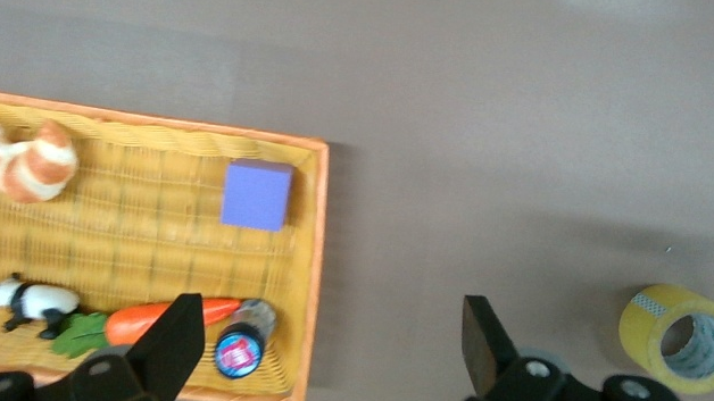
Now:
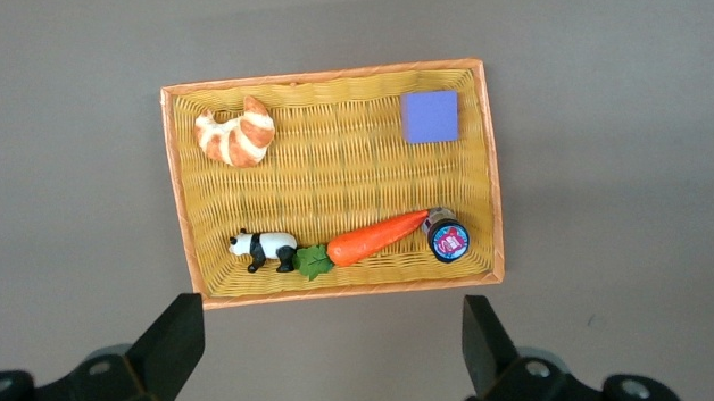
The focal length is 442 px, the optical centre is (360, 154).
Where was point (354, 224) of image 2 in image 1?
[155, 296]
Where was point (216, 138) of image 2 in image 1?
out of view
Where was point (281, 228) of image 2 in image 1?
[67, 282]
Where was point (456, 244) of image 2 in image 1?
[243, 360]
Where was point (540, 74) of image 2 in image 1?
[412, 171]
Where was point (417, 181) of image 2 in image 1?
[240, 262]
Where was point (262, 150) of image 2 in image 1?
[51, 187]
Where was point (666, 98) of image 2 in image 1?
[549, 230]
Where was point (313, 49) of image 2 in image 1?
[152, 80]
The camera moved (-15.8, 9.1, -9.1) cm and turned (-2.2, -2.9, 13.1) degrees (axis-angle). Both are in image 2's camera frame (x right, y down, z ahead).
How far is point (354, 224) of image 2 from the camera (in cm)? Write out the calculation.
In image 1: (155, 296)
Lens distortion: small
With the camera's turn undone = (155, 296) rotated by (2.2, 2.9, -13.1) degrees = (218, 314)
Parallax in x = 218 - 354 = -136 px
Pixels from centre = 218 - 360 = -142 px
Depth = (focal length * move right - pixels from centre * move ahead) / parallax = (442 * (-15.8) - (-142) * (-9.1)) / (-136) = (-6983.6 - 1292.2) / (-136) = -8275.8 / (-136) = 60.9 cm
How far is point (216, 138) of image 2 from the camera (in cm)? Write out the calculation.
In image 1: out of view, so can't triangulate
Estimated depth ~ 55.4 cm
